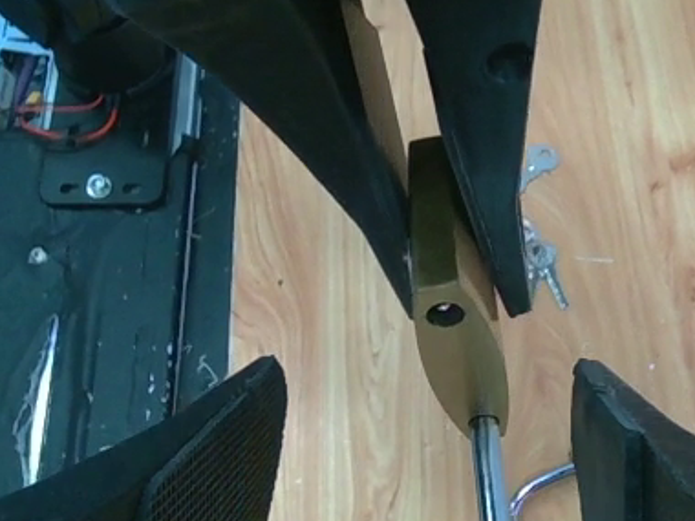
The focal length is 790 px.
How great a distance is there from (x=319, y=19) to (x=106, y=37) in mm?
362

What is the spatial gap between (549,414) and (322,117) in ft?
1.059

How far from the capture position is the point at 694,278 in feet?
1.458

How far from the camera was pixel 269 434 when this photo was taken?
0.450ft

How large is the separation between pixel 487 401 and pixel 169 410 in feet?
0.980

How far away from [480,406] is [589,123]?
0.360 meters

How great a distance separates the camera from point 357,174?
152 millimetres

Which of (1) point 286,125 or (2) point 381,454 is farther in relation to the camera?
(2) point 381,454

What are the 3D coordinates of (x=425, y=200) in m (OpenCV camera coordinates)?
(0.016, -0.012, 0.160)

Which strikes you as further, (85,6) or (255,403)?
(85,6)

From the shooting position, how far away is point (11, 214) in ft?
1.573

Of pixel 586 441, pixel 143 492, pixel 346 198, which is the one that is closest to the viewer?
pixel 143 492

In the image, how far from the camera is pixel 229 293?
1.513 feet

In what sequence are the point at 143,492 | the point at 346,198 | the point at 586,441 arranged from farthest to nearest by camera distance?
the point at 346,198, the point at 586,441, the point at 143,492

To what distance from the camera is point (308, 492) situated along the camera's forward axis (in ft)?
1.354

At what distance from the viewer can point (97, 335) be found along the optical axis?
45.1 centimetres

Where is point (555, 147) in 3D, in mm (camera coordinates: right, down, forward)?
(131, -71, 483)

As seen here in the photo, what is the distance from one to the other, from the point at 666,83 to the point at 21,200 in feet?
1.327

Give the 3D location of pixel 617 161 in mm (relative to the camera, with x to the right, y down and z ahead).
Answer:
(170, -62, 477)

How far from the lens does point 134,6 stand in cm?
10.4

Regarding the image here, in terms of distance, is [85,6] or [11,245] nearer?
[85,6]

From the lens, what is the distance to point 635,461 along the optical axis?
91 millimetres

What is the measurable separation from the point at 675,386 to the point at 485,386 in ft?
0.987
